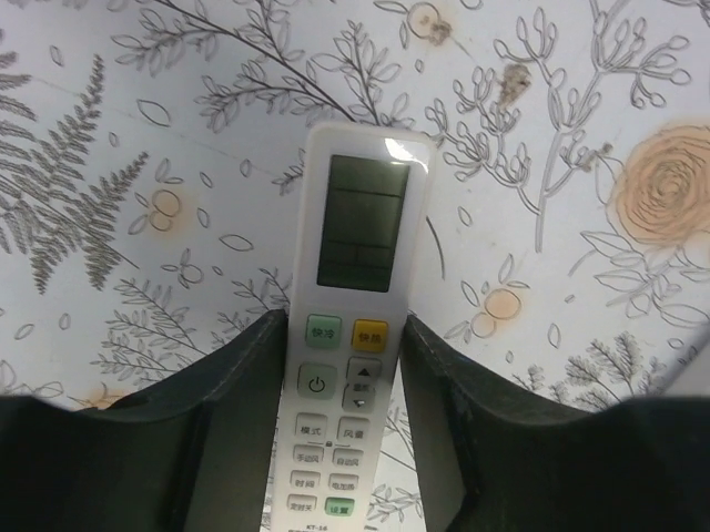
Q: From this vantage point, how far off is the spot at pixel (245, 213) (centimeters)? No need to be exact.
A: 14 centimeters
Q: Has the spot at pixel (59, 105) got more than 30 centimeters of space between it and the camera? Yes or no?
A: no
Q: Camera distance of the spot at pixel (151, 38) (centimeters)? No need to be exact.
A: 12 centimeters
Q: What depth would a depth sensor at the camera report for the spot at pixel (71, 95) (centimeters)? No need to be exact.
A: 13 centimeters
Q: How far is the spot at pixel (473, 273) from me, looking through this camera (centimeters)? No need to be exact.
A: 15 centimeters
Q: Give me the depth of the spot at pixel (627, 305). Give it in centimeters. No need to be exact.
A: 15 centimeters
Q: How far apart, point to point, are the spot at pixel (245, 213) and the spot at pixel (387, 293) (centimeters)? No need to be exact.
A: 5 centimeters
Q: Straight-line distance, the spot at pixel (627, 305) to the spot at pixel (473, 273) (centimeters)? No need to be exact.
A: 6 centimeters
